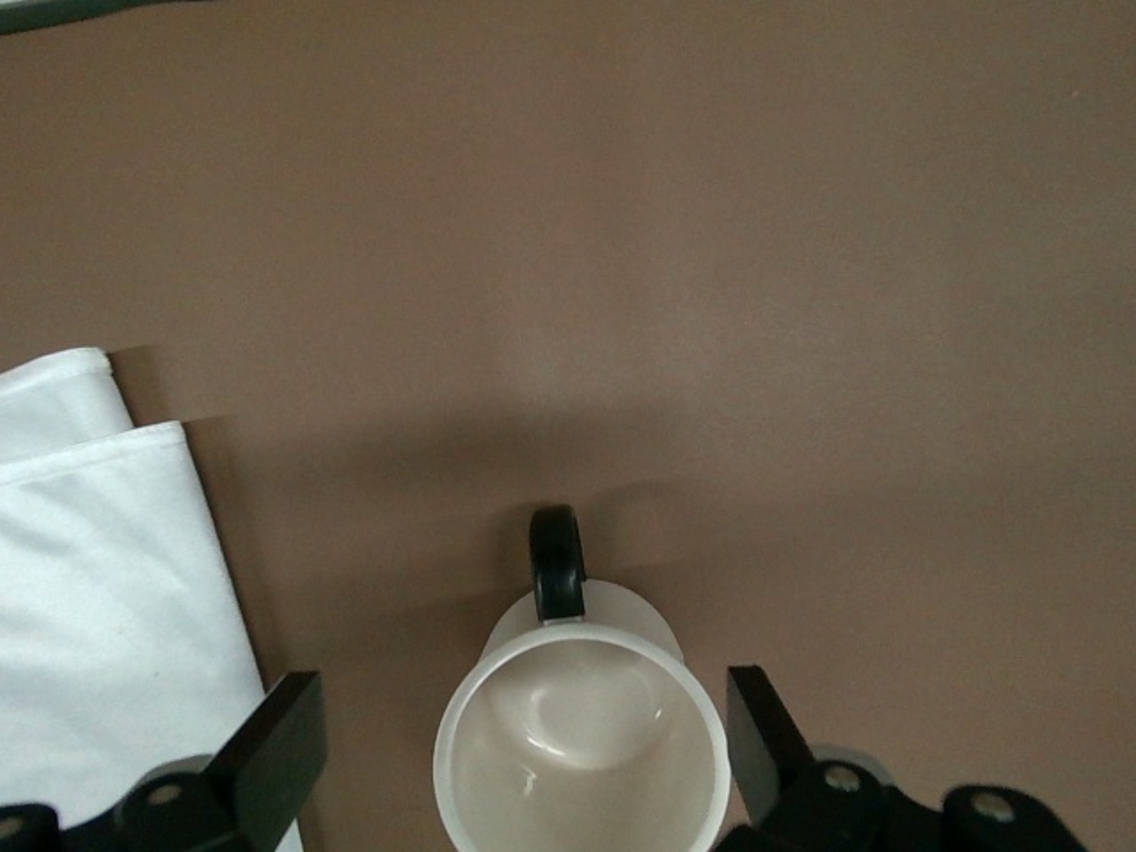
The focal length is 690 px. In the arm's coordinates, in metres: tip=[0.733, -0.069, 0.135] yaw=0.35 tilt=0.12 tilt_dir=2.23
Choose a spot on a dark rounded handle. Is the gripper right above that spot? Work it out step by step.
Dark rounded handle: pixel (554, 531)
Going straight down, the gripper lands at: (545, 605)
Error right in the image ≈ 0.003 m
Error up in the image ≈ 0.022 m
Image right, in the arm's axes = (cos(yaw), sin(yaw)) = (cos(0.35), sin(0.35)) = (0.939, 0.343)
Image up, in the arm's axes = (-sin(yaw), cos(yaw)) = (-0.343, 0.939)
Move = error right × image right + error up × image up = 0.003 × (0.939, 0.343) + 0.022 × (-0.343, 0.939) = (-0.005, 0.022) m
Target = tip + move = (0.733, -0.069) + (-0.005, 0.022) = (0.728, -0.047) m
Length of the move = √((-0.005)² + 0.022²) = 0.023 m
Lined up (within 0.02 m)? 0.023 ≥ 0.02, so no
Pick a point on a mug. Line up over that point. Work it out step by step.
Mug: pixel (581, 741)
Going straight down, the gripper lands at: (545, 605)
Error right in the image ≈ 0.010 m
Error up in the image ≈ -0.076 m
Image right, in the arm's axes = (cos(yaw), sin(yaw)) = (cos(0.35), sin(0.35)) = (0.939, 0.343)
Image up, in the arm's axes = (-sin(yaw), cos(yaw)) = (-0.343, 0.939)
Move = error right × image right + error up × image up = 0.010 × (0.939, 0.343) + (-0.076) × (-0.343, 0.939) = (0.035, -0.068) m
Target = tip + move = (0.733, -0.069) + (0.035, -0.068) = (0.768, -0.137) m
Length of the move = √(0.035² + (-0.068)²) = 0.076 m
Lined up before the move (within 0.02 m)? 0.076 ≥ 0.02, so no
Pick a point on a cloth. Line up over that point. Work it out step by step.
Cloth: pixel (128, 666)
Going straight down, the gripper lands at: (545, 605)
Error right in the image ≈ -0.193 m
Error up in the image ≈ -0.044 m
Image right, in the arm's axes = (cos(yaw), sin(yaw)) = (cos(0.35), sin(0.35)) = (0.939, 0.343)
Image up, in the arm's axes = (-sin(yaw), cos(yaw)) = (-0.343, 0.939)
Move = error right × image right + error up × image up = -0.193 × (0.939, 0.343) + (-0.044) × (-0.343, 0.939) = (-0.166, -0.108) m
Target = tip + move = (0.733, -0.069) + (-0.166, -0.108) = (0.567, -0.177) m
Length of the move = √((-0.166)² + (-0.108)²) = 0.198 m
Lined up before the move (within 0.02 m)? 0.198 ≥ 0.02, so no
